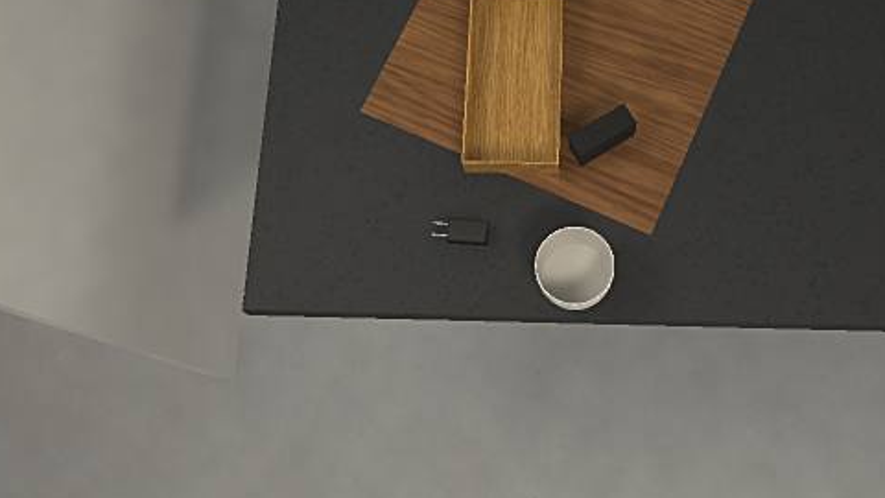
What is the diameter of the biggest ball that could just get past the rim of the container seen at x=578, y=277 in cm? around 8 centimeters
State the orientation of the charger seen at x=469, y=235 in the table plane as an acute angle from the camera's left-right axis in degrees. around 6°
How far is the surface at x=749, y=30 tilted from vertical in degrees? around 89°
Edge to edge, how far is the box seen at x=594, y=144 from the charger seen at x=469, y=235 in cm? around 12 centimeters
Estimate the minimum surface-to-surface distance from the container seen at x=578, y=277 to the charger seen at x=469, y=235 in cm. around 6 centimeters
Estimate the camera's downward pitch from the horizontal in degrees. around 75°
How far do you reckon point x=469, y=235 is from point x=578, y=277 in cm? around 12 centimeters
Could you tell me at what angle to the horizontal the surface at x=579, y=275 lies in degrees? around 0°
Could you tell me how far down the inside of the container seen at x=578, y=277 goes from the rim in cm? around 5 centimeters
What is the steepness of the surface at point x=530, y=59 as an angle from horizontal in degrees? around 0°
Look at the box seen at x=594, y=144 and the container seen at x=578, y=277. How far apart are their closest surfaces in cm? around 8 centimeters
